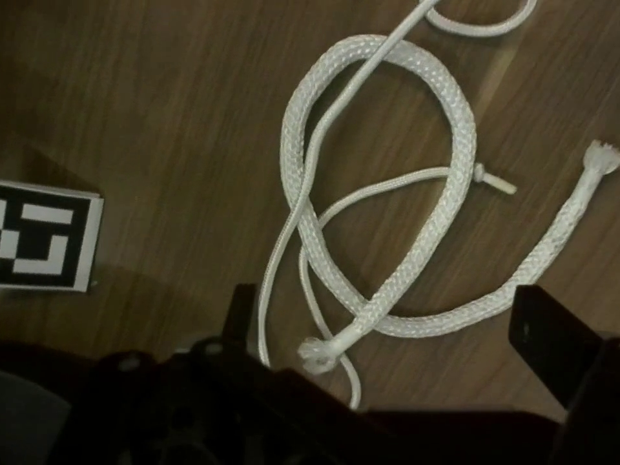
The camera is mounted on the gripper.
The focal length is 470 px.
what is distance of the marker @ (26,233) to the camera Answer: ~27.5 centimetres
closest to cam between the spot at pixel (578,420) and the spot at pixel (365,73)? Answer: the spot at pixel (578,420)
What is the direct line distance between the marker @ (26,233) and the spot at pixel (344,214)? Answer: ~19.3 centimetres
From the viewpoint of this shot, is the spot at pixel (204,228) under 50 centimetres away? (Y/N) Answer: Y
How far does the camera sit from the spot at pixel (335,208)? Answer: ~30.4 centimetres
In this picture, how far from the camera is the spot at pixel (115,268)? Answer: ~30.5 centimetres
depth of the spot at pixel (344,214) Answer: ~30.8 centimetres
